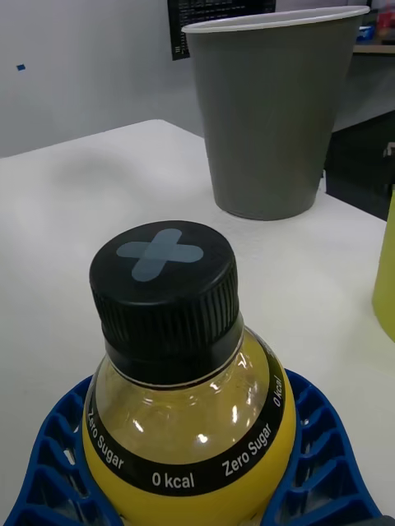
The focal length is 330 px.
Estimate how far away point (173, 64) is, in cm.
174.5
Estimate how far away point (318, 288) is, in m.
0.349
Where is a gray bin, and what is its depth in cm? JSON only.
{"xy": [267, 124], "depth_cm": 36.7}
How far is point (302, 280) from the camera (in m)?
0.362
